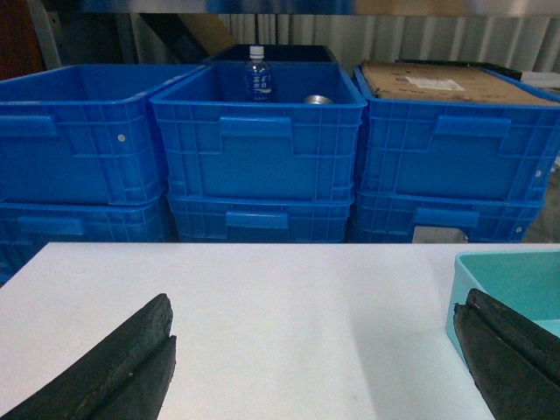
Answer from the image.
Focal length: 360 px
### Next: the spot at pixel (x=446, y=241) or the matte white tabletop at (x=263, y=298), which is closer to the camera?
The matte white tabletop at (x=263, y=298)

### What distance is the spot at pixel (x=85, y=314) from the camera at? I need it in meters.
Approx. 0.44 meters

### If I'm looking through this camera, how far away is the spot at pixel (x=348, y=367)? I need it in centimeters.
Approx. 37 centimeters

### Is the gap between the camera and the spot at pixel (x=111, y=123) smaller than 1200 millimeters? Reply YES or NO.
YES

